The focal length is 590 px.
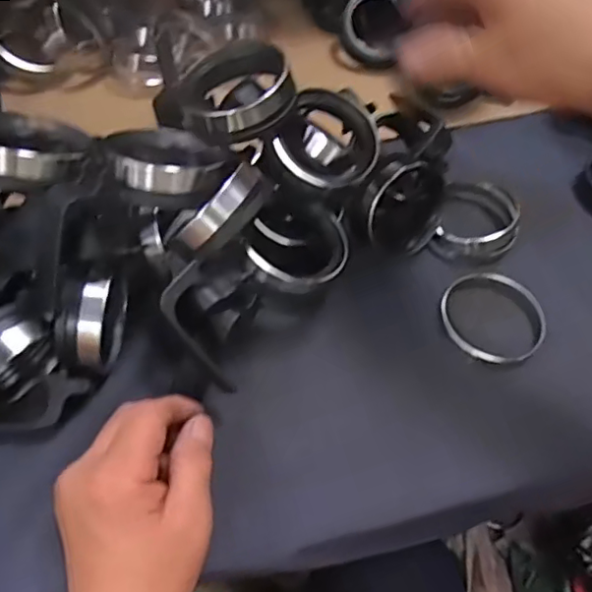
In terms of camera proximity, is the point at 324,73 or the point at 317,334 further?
the point at 324,73

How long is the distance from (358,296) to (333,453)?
0.359 feet

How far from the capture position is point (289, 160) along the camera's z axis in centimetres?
36.0

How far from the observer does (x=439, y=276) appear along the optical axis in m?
0.437

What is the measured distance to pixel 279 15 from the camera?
0.641 metres

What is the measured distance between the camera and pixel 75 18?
1.772 ft

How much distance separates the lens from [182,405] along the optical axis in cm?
31.5

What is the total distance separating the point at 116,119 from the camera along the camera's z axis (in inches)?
19.35

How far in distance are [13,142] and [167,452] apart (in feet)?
0.645

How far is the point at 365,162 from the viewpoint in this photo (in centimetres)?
37.8

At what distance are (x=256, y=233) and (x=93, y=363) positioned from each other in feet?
0.427

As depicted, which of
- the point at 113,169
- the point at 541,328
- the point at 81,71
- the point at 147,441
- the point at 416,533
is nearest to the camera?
the point at 147,441

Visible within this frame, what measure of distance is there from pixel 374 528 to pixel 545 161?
34.3cm

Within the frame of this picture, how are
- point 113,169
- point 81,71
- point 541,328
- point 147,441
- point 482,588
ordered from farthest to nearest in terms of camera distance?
point 482,588, point 81,71, point 541,328, point 113,169, point 147,441

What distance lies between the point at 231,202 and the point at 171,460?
143 millimetres

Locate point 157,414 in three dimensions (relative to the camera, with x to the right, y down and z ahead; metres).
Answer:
(-0.070, 0.060, 0.298)

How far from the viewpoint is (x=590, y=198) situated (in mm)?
485

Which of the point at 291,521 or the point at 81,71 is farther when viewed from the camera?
the point at 81,71

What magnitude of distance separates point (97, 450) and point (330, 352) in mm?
164

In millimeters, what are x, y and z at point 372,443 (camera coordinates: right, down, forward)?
(47, 92, 367)

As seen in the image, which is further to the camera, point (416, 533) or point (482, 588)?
point (482, 588)

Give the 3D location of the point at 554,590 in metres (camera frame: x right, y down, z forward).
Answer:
(0.323, 0.368, 0.737)

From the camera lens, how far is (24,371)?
1.151 feet
